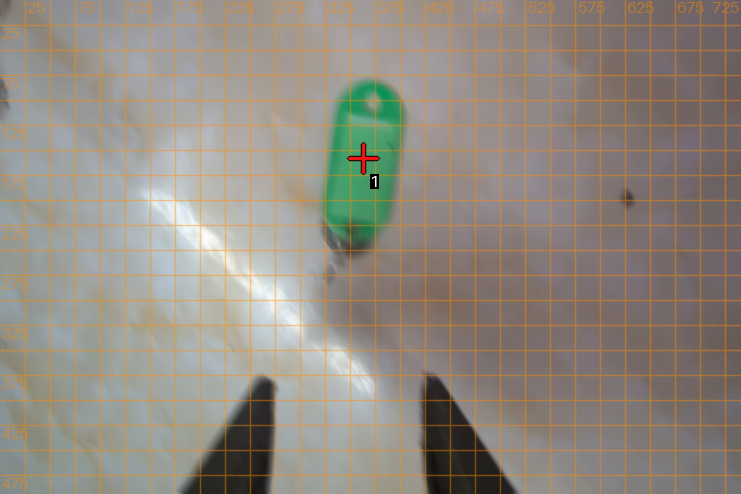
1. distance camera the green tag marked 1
11.6 cm
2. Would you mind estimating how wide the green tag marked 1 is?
2.2 cm
